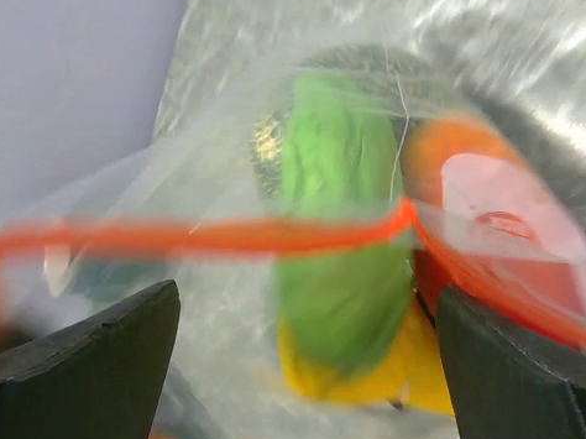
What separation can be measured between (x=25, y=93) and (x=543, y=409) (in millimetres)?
618

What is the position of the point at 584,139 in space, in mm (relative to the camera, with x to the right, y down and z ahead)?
(151, -42, 243)

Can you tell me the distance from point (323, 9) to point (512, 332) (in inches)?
14.18

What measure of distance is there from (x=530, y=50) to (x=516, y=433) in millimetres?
245

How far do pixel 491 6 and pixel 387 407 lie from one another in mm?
265

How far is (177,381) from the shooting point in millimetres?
548

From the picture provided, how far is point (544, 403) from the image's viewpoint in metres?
0.074

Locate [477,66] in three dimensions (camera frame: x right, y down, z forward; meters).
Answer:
(0.113, -0.093, 0.292)

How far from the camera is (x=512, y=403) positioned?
0.087m

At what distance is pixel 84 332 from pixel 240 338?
0.369 m

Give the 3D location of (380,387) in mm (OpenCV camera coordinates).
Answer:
(33, 64, 180)

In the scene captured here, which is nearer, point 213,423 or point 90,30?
point 213,423

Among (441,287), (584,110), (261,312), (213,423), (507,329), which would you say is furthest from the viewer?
(213,423)

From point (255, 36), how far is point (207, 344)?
31.1 cm

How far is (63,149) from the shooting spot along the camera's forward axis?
609 millimetres

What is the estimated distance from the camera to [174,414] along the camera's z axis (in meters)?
0.537

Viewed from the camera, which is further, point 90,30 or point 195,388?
point 90,30

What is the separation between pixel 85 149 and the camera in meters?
0.624

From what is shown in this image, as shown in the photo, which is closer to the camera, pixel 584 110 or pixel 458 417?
pixel 458 417

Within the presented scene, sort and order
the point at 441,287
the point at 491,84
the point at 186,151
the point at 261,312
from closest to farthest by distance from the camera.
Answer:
the point at 441,287, the point at 491,84, the point at 261,312, the point at 186,151

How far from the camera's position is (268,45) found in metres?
0.453

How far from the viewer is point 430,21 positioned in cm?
32.0

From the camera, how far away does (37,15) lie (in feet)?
1.763
